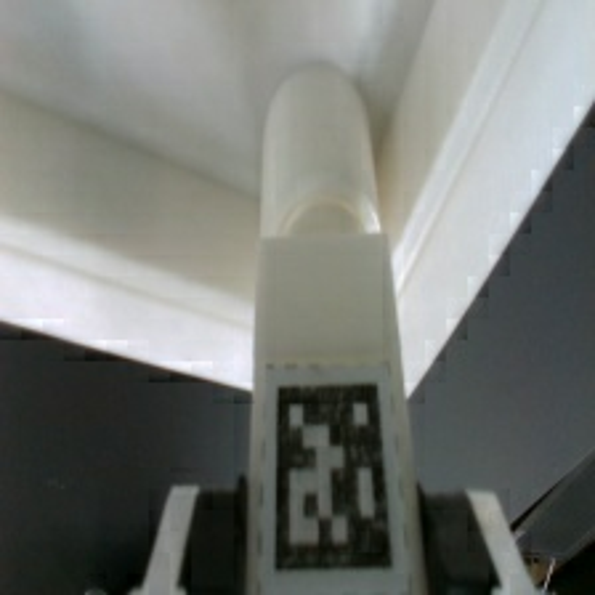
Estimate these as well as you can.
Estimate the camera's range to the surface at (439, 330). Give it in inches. 5.2 inches.
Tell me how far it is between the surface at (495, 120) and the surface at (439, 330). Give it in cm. 4.6 centimeters.
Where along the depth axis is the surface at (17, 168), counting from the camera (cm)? 11.2 centimeters.
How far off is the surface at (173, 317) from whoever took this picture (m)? 0.125 meters.
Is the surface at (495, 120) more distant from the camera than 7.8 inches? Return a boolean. False
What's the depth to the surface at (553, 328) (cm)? 18.1 centimeters.
